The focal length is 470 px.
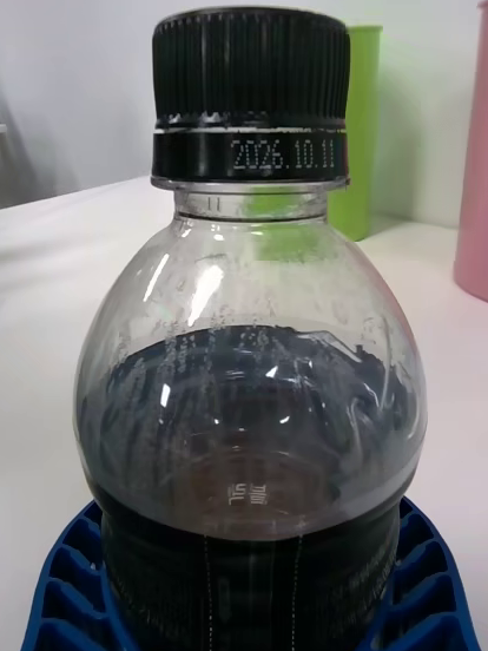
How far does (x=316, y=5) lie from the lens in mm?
604

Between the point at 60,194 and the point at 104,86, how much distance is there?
0.58 metres

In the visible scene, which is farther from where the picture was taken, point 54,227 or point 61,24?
point 61,24

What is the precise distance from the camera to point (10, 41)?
1.39 metres

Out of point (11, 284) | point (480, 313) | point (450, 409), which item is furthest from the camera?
point (11, 284)

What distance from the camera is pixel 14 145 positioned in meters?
1.73

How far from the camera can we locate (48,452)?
28.5 cm

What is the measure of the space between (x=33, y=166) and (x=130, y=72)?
2.814 ft

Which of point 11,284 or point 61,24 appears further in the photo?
point 61,24

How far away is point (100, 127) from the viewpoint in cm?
118.7

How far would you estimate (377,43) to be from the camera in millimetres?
485

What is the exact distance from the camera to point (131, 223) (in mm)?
754

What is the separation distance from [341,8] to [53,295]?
494mm

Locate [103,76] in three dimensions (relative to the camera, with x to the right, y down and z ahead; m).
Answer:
(-0.324, -0.574, 1.075)

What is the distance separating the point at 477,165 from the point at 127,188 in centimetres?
80.5

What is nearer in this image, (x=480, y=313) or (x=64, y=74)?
(x=480, y=313)

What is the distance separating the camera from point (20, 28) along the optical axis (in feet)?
4.27

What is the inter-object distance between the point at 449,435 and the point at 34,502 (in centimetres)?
23.7

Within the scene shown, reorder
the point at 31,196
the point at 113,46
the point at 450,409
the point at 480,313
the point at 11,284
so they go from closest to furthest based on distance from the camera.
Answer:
the point at 450,409, the point at 480,313, the point at 11,284, the point at 113,46, the point at 31,196

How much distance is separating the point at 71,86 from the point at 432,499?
1332 mm

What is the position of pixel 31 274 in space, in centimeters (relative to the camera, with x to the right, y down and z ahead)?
(-26.7, -6.4, 58.2)

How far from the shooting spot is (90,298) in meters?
0.49

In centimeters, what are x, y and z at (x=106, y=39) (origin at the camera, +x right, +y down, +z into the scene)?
(-29.6, -61.6, 100.7)
